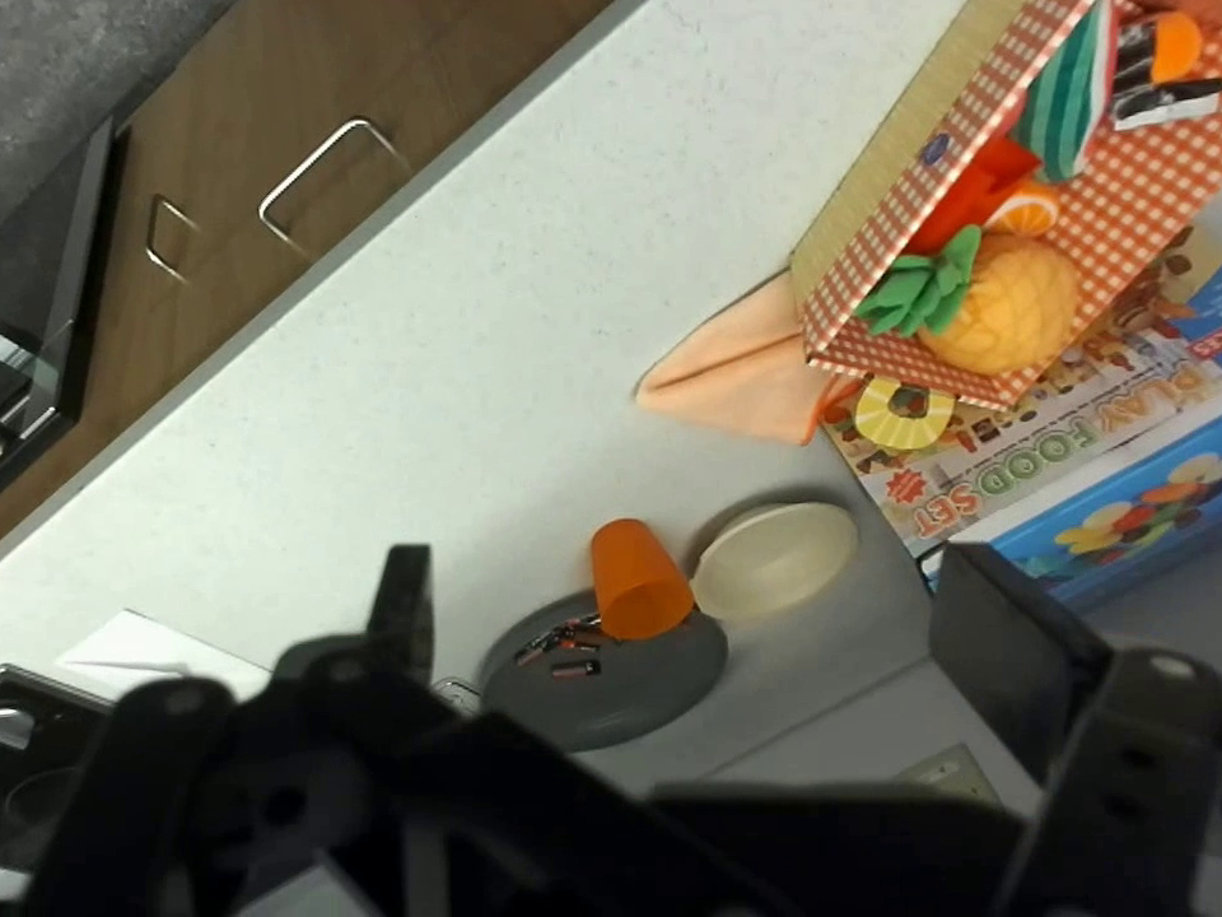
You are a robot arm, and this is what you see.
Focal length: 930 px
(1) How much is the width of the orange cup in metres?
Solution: about 0.076 m
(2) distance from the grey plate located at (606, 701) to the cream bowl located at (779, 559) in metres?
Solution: about 0.230 m
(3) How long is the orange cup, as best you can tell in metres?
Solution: about 0.107 m
